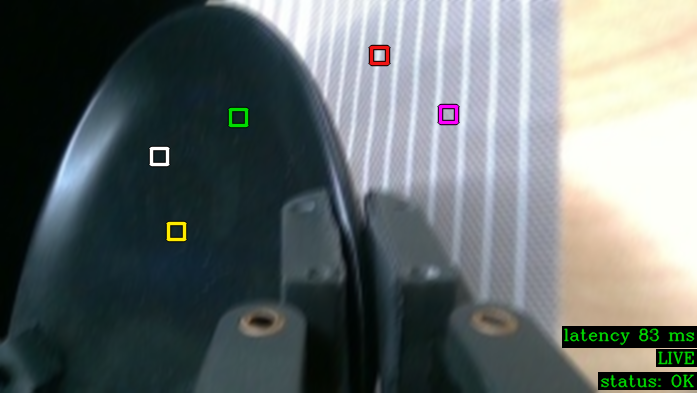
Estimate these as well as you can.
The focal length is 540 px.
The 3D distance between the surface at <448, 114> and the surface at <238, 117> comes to 8.9 cm.
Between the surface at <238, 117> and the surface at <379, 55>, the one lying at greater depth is the surface at <379, 55>.
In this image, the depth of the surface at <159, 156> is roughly 19.3 cm.
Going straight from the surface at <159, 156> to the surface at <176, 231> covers 3.2 cm.
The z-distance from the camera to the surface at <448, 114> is 21.4 cm.
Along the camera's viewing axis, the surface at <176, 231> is 17.9 cm out.
